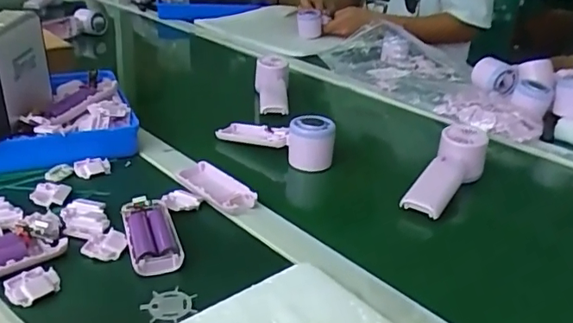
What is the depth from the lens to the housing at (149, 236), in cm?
49.6
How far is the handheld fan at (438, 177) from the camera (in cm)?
60.8
